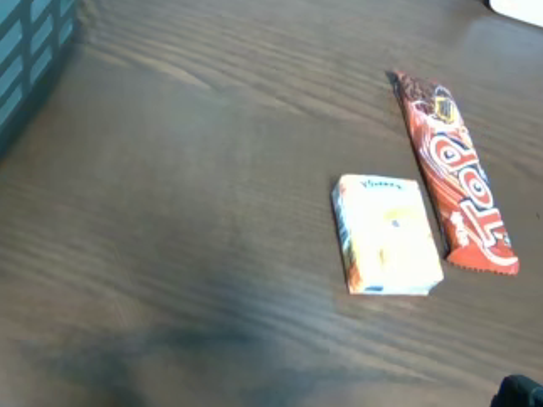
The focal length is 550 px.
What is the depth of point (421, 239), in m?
0.338
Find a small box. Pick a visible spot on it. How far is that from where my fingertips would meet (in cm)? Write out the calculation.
Where the fingertips would meet: at (220, 406), depth ≈ 9.5 cm
Small box: at (384, 229), depth ≈ 33.5 cm
Forward = object depth − fingertip depth = 33.5 − 9.5 = 24.0 cm
Right of the fingertips ≈ 9.8 cm
Down from the fingertips ≈ -2.4 cm
Distance = √(forward² + right² + down²) = √(24.0² + 9.8² + (-2.4)²) = 26.0 cm
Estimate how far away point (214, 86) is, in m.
0.402
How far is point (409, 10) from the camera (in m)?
0.497
